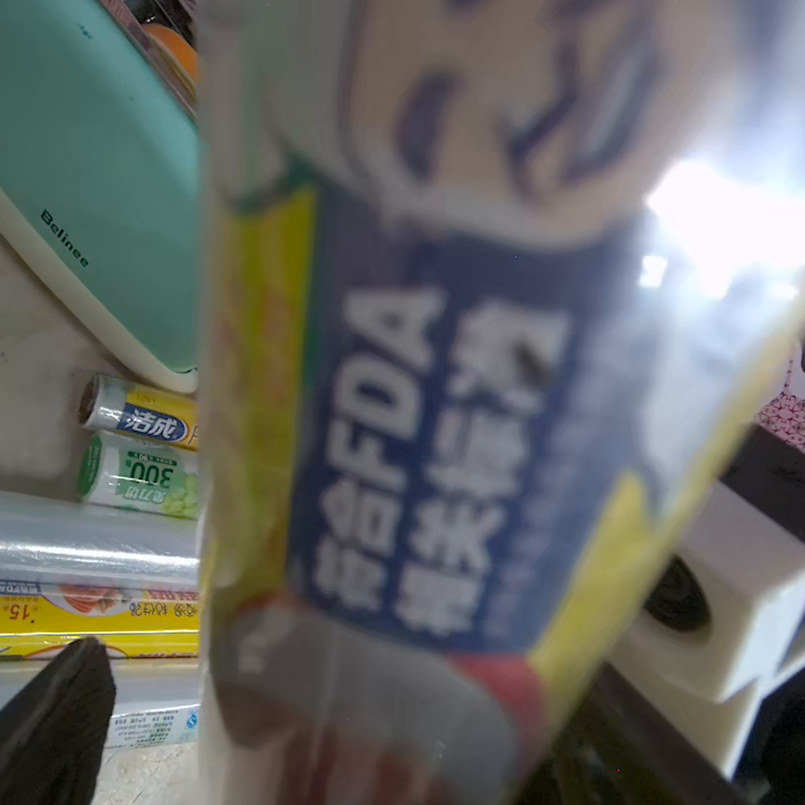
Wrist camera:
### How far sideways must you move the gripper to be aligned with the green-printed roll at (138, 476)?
12.8 centimeters left.

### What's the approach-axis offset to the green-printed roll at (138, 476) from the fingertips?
About 24.5 centimeters.

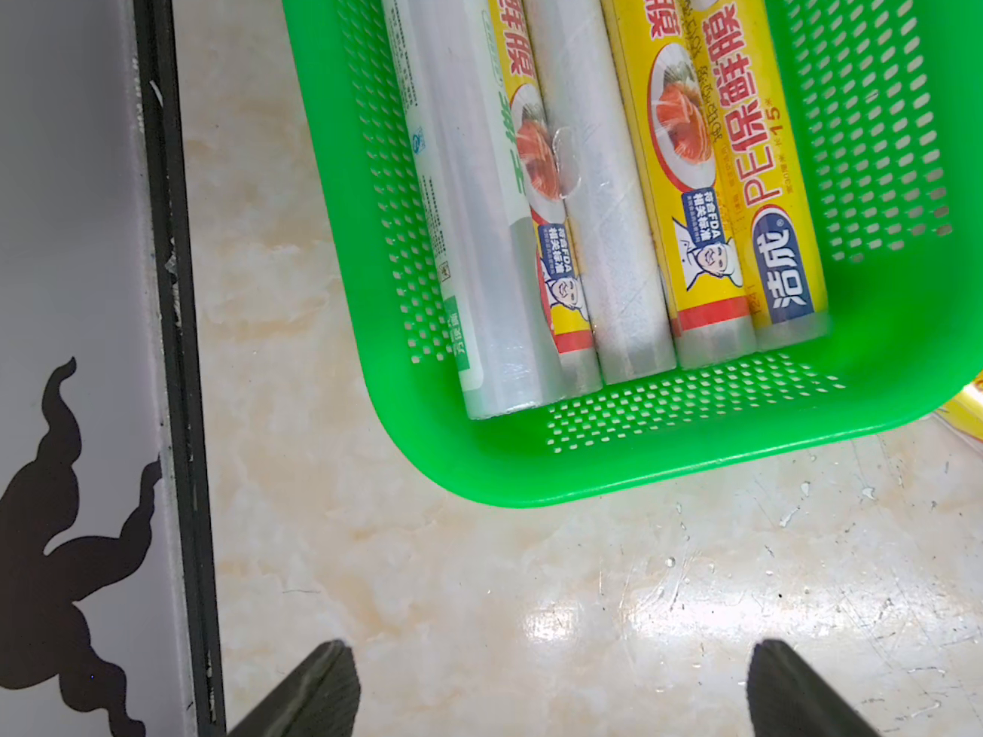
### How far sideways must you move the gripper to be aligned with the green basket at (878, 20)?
14.7 centimeters right.

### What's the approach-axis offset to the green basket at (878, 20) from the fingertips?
About 20.5 centimeters.

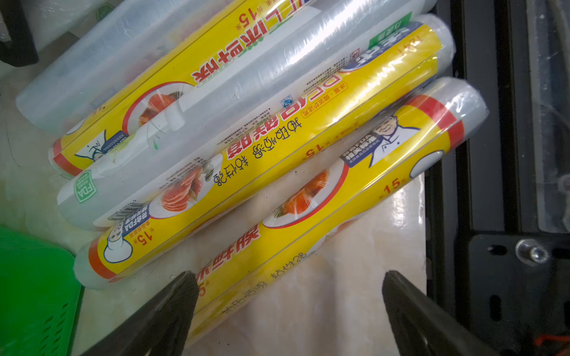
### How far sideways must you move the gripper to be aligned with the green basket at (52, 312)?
20.9 centimeters left.

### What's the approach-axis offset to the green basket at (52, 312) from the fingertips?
About 4.3 centimeters.

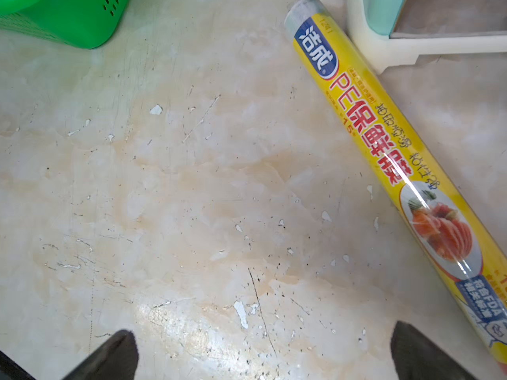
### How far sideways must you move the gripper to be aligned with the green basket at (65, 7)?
18.1 centimeters left.

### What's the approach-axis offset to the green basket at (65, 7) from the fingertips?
About 21.9 centimeters.

